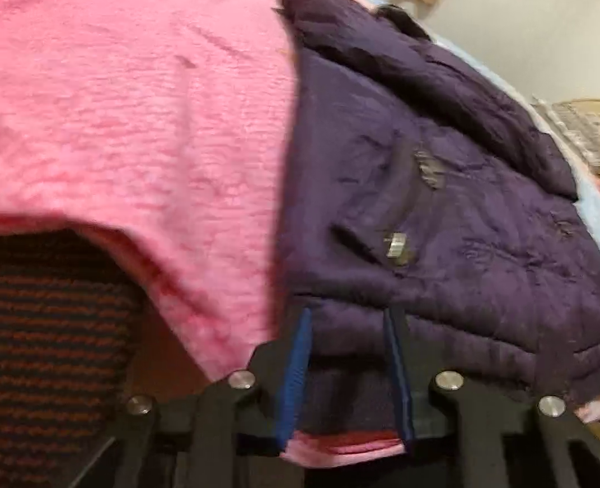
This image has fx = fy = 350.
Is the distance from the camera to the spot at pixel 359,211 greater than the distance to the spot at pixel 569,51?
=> No
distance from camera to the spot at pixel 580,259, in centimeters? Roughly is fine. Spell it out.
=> Twenty-six centimetres
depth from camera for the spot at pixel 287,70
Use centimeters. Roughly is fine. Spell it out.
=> Twenty-four centimetres
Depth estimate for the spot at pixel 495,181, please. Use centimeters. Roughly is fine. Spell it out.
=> Twenty-five centimetres
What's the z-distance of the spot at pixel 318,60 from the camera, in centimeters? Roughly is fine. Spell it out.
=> Twenty-four centimetres
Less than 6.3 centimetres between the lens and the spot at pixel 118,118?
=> No
